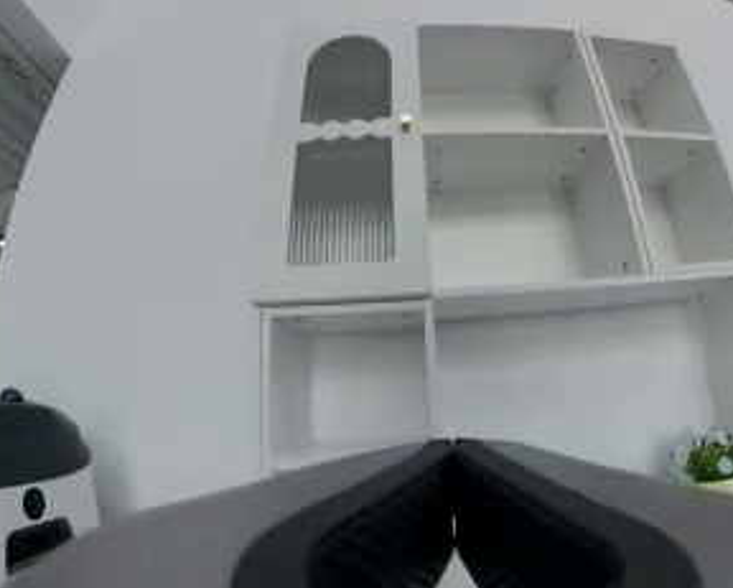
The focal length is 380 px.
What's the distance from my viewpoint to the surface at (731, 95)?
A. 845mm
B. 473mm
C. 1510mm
A
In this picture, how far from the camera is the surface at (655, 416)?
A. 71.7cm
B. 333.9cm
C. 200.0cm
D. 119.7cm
A
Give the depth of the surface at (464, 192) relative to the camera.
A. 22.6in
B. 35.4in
B
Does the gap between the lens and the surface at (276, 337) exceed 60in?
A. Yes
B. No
B
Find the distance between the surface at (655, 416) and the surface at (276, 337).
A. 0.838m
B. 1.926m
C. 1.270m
A
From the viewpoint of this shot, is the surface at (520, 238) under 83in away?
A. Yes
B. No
A
